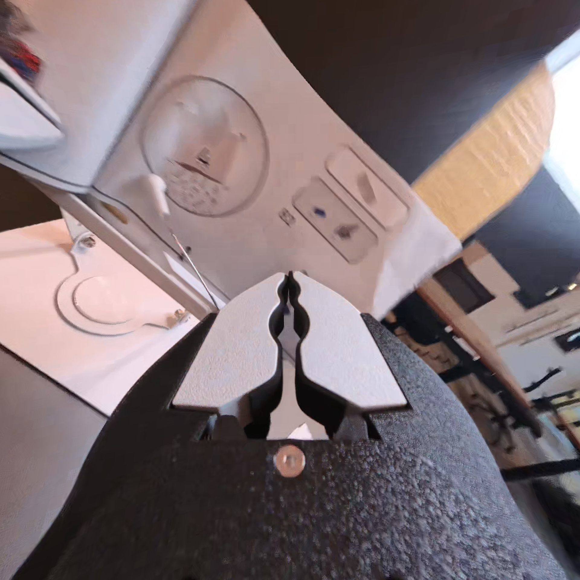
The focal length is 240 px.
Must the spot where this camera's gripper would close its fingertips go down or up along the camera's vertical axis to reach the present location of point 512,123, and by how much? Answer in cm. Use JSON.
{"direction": "up", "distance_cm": 8.4}

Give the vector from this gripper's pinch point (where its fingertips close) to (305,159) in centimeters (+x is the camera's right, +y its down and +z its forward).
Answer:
(0.9, -6.4, -0.9)

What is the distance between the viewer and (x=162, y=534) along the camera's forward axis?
0.041m

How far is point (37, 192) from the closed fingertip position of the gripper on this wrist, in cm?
35.4

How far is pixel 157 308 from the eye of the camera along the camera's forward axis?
11.79 inches

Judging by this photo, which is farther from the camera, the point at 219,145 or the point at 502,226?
the point at 502,226

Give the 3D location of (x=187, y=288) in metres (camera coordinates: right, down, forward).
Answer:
(-0.063, -0.001, 0.150)

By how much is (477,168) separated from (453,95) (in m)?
0.042

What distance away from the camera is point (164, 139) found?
5.09 inches

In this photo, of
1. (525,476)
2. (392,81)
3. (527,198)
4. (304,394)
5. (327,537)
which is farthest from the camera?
(525,476)

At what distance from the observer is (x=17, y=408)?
0.607 feet

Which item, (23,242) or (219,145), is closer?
(219,145)

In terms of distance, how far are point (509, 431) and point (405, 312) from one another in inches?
99.24

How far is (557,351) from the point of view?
160.46 inches

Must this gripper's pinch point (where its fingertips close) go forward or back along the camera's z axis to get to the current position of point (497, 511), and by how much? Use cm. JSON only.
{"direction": "back", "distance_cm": 9.9}

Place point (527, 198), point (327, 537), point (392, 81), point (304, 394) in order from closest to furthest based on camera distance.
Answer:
point (327, 537) < point (304, 394) < point (392, 81) < point (527, 198)

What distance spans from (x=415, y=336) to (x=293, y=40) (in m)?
2.113

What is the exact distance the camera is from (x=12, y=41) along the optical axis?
0.330 feet

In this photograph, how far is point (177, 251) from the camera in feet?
0.489

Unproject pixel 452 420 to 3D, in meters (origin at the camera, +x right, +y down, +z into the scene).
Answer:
(0.040, 0.032, 0.060)

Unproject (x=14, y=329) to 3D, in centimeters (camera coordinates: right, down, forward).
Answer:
(-23.3, 3.4, 20.6)

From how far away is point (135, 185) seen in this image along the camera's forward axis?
133 mm

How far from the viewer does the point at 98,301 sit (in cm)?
25.7

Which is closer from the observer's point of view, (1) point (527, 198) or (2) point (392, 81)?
(2) point (392, 81)

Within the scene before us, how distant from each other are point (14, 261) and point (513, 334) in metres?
5.815

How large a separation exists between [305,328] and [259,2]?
0.510 feet

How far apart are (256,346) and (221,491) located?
0.133ft
